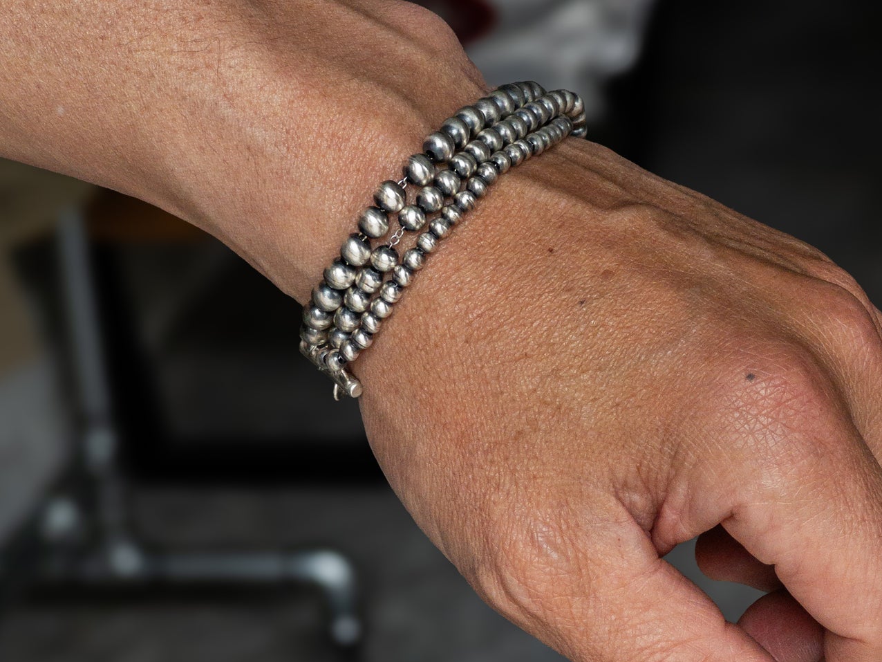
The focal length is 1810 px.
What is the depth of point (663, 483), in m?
0.293
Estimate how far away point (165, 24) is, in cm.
31.0
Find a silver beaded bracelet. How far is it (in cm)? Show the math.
Position in the image: (439, 202)
Edge pixels: (305, 355), (538, 85)
Size in the image = sqrt((538 - 305)**2 + (355 - 85)**2) = 357 px
Physical size ~ 6.1 cm
Depth = focal length * physical size / size in the image = 1810 * 6.1 / 357 = 30.9 cm
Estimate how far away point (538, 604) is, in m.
0.304
